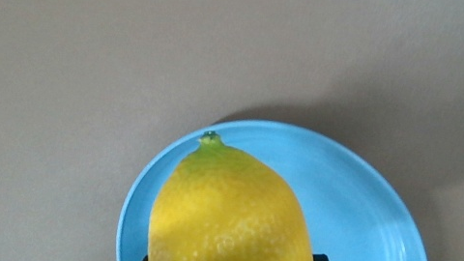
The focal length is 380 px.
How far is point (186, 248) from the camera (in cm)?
11.8
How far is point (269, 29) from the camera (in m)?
0.22
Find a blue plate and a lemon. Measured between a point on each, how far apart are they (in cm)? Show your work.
Blue plate: at (361, 224), depth ≈ 22.3 cm
Lemon: at (230, 251), depth ≈ 11.5 cm
Gap in the image plane ≈ 7.1 cm
Depth gap = 22.3 − 11.5 = 10.8 cm
Total distance = √(gap in the image plane² + depth gap²) = √(7.1² + 10.8²) = 12.9 cm
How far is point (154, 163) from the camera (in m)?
0.22
